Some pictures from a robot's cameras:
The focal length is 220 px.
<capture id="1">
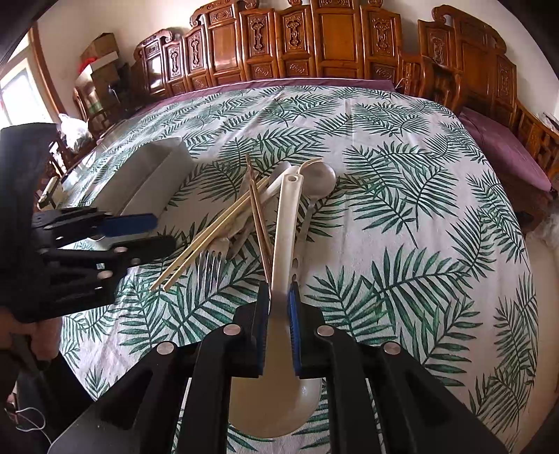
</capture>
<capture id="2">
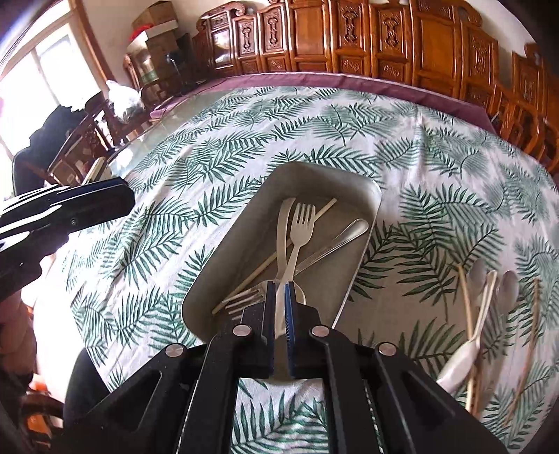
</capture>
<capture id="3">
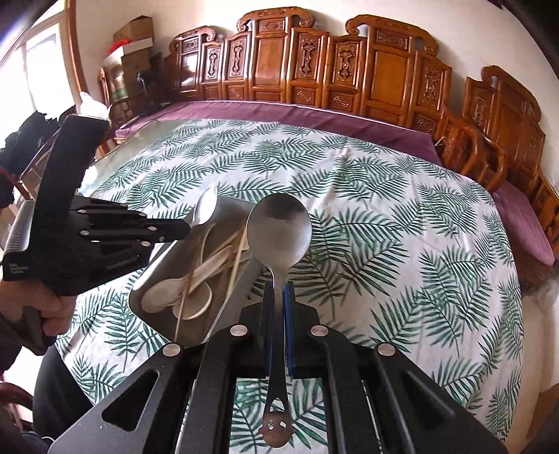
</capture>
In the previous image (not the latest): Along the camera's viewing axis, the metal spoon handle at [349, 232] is 23.1 cm out.
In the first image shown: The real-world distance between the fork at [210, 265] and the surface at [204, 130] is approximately 34.5 cm.
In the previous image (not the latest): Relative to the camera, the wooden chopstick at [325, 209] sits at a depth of 25.0 cm.
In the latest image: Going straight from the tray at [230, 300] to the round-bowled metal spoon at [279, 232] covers 11.9 cm.
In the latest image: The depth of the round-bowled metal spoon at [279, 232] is 13.9 cm.
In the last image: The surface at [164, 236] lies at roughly 17.5 cm from the camera.
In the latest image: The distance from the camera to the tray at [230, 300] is 21.9 cm.
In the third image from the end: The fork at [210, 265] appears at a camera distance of 21.1 cm.
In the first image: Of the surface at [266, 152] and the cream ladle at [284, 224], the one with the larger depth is the surface at [266, 152].
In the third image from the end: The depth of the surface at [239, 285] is 19.5 cm.
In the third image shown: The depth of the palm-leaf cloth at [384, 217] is 35.1 cm.
